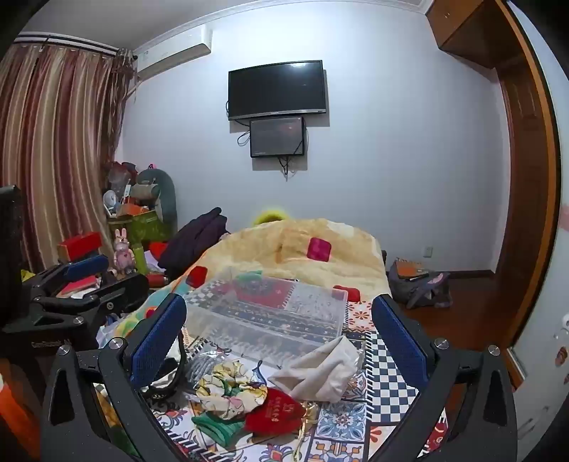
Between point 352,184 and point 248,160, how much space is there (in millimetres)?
802

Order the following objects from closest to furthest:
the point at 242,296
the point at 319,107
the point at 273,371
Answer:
the point at 273,371
the point at 242,296
the point at 319,107

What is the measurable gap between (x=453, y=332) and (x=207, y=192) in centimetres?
210.8

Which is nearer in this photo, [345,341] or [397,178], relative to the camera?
[345,341]

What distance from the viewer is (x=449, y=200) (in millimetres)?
1350

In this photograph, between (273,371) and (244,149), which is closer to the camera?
(273,371)

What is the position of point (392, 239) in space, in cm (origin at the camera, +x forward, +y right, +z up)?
(155.8, 89.4, -2.8)

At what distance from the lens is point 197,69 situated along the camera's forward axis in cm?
145.6

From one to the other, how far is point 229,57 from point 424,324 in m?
2.477

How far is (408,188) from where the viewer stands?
4.650 ft

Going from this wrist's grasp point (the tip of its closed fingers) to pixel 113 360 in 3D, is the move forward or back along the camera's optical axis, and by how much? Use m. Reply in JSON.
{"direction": "back", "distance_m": 0.077}

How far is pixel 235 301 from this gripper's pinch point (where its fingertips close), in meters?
0.381

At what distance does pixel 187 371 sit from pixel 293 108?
1573 millimetres

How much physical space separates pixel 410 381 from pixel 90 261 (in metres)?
0.278

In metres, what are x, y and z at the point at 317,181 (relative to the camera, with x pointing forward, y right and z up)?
(1.560, 0.292, 0.395)

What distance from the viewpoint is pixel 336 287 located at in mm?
646

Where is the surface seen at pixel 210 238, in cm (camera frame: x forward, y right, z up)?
(99.6, -31.5, -1.3)

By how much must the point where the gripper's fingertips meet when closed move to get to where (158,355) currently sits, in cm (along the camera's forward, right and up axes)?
(-5.6, -5.2, -1.5)

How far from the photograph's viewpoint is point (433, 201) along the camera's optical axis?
4.562ft

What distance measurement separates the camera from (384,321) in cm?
9.5

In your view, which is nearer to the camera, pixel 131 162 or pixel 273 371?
pixel 273 371

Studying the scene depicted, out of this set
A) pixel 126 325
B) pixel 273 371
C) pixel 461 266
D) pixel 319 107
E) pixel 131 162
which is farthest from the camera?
pixel 131 162

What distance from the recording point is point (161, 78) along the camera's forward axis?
5.028 feet

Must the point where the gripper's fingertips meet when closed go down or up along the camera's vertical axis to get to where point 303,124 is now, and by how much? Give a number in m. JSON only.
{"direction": "up", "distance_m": 0.818}

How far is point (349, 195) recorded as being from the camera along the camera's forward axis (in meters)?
1.539

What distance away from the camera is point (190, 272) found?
79.5cm

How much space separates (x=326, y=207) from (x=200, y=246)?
3.312 ft
